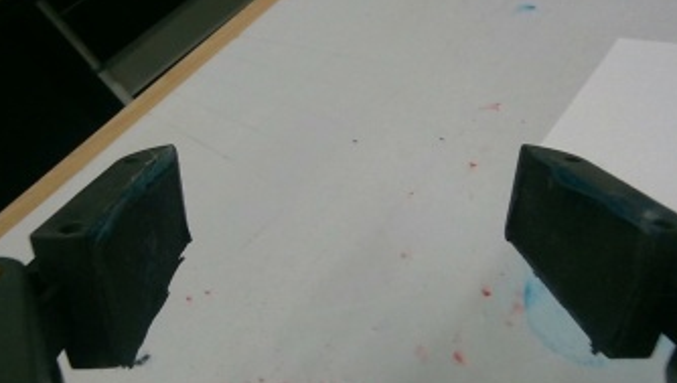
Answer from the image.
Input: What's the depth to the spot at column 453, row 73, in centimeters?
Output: ~27.9 cm
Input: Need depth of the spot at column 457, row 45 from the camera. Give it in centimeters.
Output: ~29.7 cm
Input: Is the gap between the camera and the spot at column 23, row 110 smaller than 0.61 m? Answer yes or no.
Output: No
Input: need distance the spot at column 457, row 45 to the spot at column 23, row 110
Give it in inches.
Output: ~64.8 in
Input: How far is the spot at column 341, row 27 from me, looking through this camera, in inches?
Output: ~14.8 in
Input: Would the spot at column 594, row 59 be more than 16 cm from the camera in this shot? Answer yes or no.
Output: Yes
